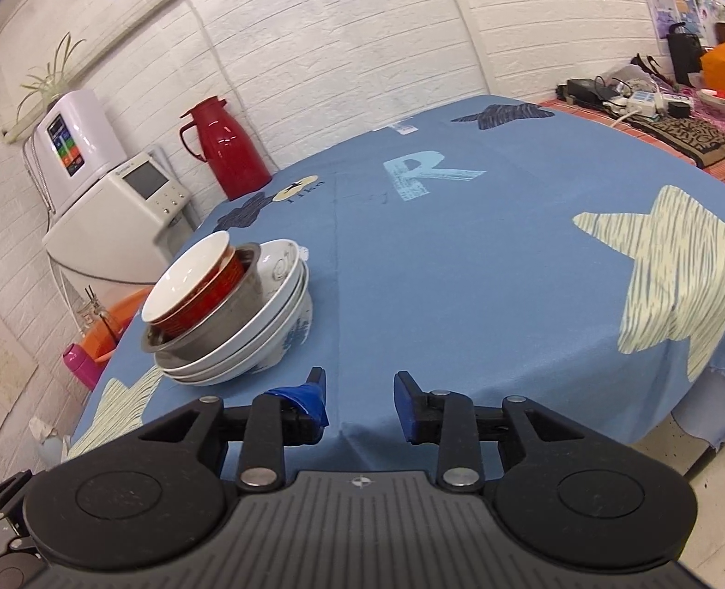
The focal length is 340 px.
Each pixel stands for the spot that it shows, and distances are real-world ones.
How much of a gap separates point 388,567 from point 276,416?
5.1 cm

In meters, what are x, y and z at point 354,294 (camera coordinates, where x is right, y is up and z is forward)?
(-0.007, 0.000, 0.317)

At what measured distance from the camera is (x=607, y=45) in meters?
0.710

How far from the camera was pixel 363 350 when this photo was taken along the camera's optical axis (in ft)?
0.844

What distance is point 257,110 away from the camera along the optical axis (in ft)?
2.795

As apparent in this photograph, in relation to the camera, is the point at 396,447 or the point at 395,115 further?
the point at 395,115

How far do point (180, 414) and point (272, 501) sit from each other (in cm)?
4.4

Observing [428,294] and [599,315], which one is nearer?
[599,315]

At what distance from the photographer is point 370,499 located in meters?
0.052

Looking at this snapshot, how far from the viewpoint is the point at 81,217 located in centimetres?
71.5

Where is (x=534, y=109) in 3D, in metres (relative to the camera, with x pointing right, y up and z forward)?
(0.352, 0.379, 0.567)

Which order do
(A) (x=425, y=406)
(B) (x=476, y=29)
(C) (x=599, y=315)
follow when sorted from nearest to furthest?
(A) (x=425, y=406), (C) (x=599, y=315), (B) (x=476, y=29)

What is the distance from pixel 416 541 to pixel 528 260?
0.855ft

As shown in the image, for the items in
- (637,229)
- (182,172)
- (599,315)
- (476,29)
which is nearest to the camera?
(599,315)

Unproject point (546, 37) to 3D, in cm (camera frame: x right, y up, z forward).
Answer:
(57.4, 79.9, 72.8)

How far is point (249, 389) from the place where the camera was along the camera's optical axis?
0.273 metres

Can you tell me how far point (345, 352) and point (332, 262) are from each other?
0.143m

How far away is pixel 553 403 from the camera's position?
0.188m

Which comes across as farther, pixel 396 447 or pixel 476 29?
pixel 476 29

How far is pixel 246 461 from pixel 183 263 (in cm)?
32.3

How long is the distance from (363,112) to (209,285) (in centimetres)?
81.6

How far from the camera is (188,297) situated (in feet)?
0.828

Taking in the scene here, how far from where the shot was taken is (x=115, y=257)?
2.647ft
